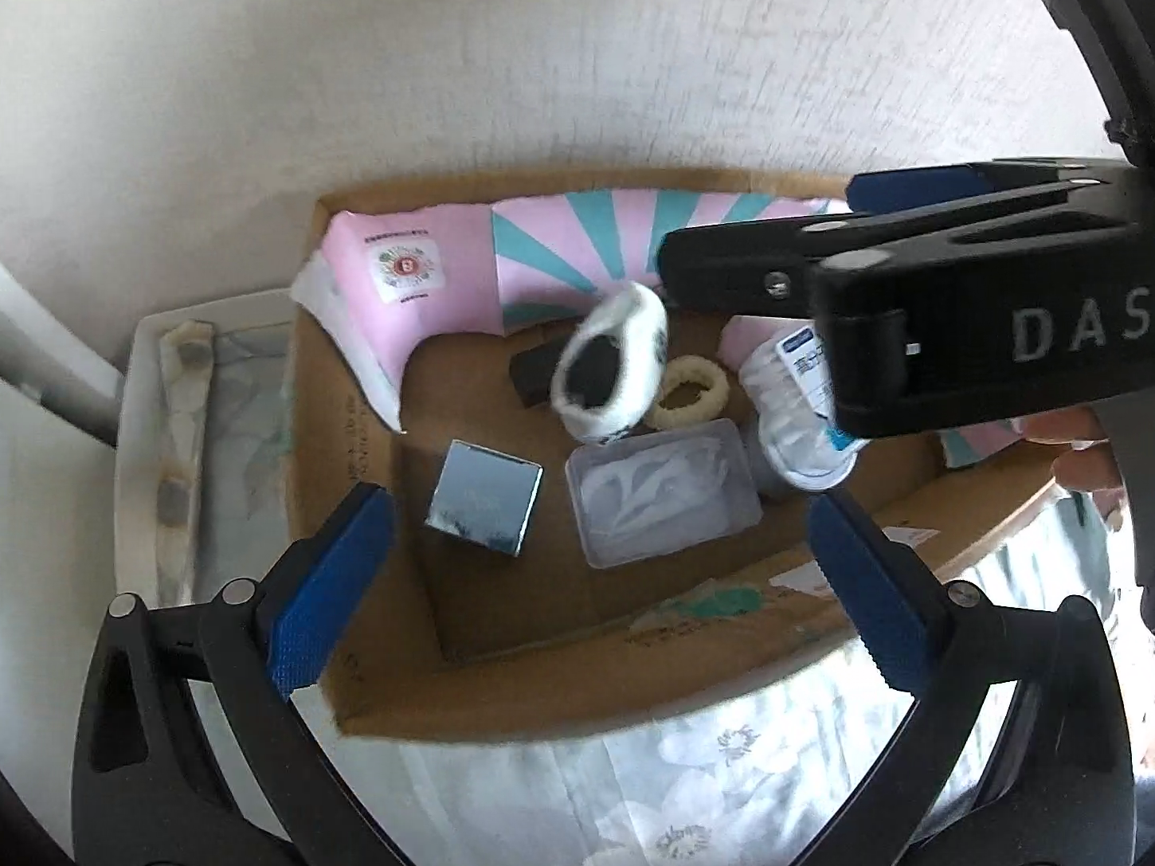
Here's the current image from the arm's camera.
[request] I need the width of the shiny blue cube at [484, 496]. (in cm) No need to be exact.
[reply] around 4 cm
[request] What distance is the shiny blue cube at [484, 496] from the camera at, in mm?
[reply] around 188 mm
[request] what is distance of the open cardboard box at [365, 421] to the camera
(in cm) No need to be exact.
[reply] around 17 cm
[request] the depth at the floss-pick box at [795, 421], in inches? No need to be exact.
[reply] around 6 in
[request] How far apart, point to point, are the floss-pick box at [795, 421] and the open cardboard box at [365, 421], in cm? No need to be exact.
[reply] around 16 cm
